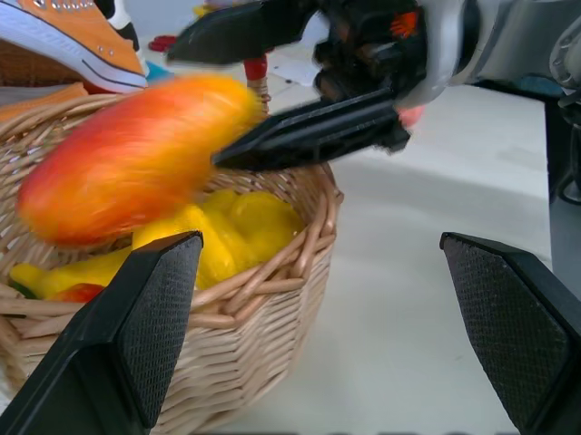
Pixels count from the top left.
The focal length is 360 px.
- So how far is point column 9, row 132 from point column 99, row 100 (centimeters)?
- 5.4 cm
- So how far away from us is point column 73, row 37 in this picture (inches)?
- 12.3 in or so.
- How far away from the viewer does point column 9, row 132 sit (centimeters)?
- Estimated at 19.1 cm.
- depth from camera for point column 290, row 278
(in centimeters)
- About 14.0 cm from the camera.
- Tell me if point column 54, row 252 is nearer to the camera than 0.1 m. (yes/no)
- No
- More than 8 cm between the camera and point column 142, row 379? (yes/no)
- No
